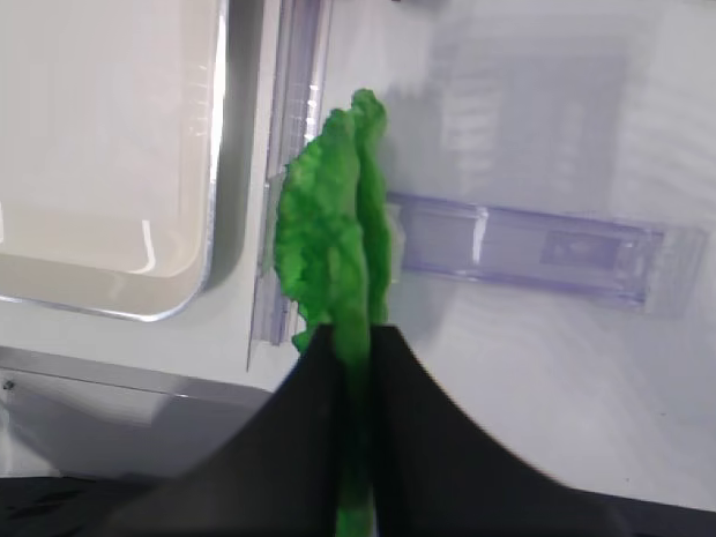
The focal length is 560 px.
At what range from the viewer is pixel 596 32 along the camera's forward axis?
216 mm

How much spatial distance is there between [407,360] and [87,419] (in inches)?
20.97

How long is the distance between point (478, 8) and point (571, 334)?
14.5cm

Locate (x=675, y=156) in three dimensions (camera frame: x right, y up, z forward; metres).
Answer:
(0.129, 0.046, 0.229)

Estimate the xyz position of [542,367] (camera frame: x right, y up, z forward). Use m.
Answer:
(0.085, -0.046, 0.262)

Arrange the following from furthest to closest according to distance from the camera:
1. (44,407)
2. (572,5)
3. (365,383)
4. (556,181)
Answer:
1. (44,407)
2. (556,181)
3. (572,5)
4. (365,383)

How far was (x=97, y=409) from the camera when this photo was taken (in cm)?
54.1

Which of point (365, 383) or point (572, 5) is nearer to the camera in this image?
point (365, 383)

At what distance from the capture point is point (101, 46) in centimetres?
22.7

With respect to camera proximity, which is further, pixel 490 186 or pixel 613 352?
pixel 613 352

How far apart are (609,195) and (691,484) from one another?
151mm

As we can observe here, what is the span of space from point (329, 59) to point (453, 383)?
15.6cm

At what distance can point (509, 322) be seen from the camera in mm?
256

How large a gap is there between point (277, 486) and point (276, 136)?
191mm

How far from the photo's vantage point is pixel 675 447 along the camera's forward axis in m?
0.27

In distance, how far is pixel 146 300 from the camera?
24.3 cm

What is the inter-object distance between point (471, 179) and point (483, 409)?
11.0 centimetres

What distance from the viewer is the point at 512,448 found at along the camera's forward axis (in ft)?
0.91

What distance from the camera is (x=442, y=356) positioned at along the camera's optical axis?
0.26m

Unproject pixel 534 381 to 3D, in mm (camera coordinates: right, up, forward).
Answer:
(82, -52, 265)

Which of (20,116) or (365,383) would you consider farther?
(20,116)

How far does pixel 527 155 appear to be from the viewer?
232 mm

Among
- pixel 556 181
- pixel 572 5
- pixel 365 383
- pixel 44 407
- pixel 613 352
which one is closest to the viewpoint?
pixel 365 383
